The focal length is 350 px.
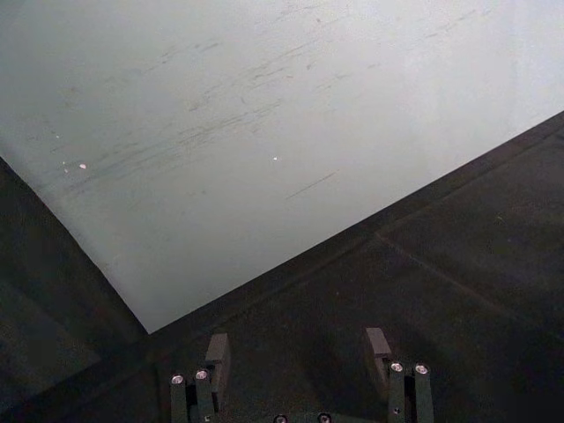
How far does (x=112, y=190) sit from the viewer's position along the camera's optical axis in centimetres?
62.8

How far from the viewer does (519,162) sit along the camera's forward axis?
44.3cm

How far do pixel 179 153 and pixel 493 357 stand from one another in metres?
0.567

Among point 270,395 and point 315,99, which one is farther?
point 315,99

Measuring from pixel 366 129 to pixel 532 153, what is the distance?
0.362 metres

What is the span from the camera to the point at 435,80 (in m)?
0.788

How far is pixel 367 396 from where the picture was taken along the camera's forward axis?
259mm

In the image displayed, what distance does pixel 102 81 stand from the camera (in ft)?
1.881

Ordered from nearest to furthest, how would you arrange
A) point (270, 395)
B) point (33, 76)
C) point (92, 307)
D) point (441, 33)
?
point (270, 395) → point (33, 76) → point (92, 307) → point (441, 33)

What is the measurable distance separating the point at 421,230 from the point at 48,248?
1.863 feet

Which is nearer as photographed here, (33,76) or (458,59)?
(33,76)

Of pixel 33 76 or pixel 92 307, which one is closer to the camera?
pixel 33 76

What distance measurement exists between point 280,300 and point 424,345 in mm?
155

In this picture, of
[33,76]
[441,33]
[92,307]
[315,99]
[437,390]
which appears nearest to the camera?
[437,390]

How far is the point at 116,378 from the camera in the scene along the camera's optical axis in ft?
1.198

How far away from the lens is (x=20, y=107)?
54.8 cm

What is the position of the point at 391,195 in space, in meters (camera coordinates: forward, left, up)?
(0.845, -0.264, 0.027)

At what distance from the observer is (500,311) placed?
28.3cm

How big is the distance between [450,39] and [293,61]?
1.251 ft

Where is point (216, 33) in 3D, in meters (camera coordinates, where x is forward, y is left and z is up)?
(0.609, 0.118, 0.306)

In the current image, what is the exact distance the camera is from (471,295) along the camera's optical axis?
30.4cm

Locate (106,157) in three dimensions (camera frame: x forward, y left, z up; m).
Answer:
(0.609, 0.312, 0.086)

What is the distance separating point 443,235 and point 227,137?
438mm
